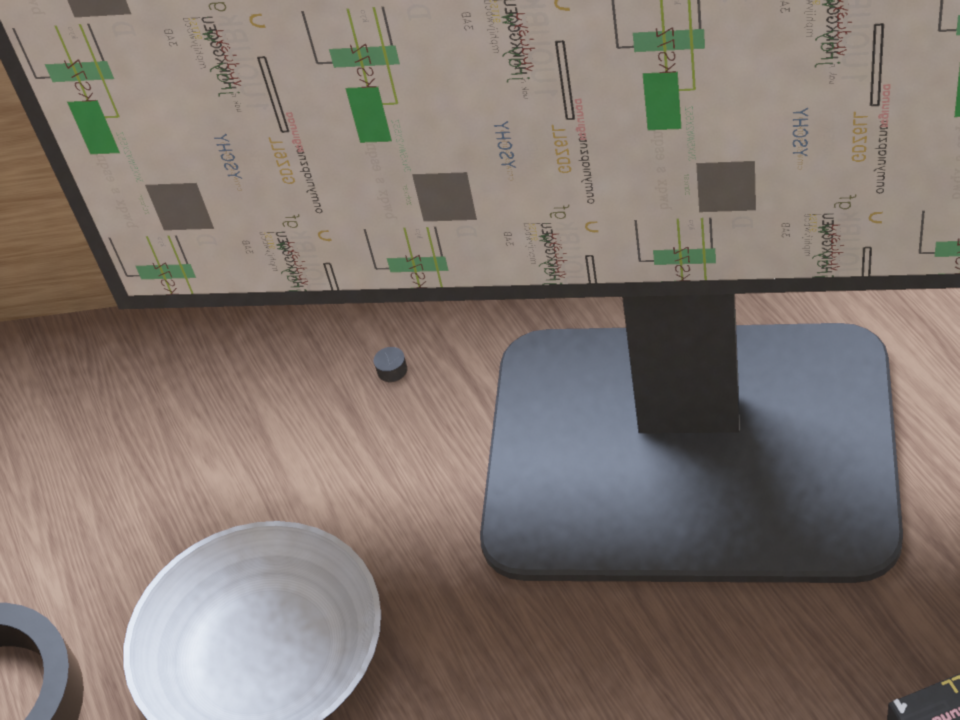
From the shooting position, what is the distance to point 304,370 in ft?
3.16

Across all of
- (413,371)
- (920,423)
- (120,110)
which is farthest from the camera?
(413,371)

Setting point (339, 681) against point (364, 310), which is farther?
point (364, 310)

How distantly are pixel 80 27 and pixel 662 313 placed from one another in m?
0.31

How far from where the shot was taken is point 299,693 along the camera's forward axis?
2.677ft

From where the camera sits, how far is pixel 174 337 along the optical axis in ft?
3.27

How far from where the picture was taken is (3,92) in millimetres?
888

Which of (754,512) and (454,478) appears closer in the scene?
(754,512)

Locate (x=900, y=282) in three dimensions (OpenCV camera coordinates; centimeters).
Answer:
(19.9, -3.7, 75.8)

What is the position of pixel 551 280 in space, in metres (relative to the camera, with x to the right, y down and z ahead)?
(0.035, -0.039, 0.780)

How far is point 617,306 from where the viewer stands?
959mm

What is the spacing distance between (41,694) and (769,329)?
0.44 m

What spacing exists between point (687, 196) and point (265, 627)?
1.053 feet

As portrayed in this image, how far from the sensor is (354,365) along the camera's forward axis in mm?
960

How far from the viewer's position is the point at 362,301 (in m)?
0.81

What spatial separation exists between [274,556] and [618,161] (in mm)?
299

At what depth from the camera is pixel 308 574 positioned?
857mm
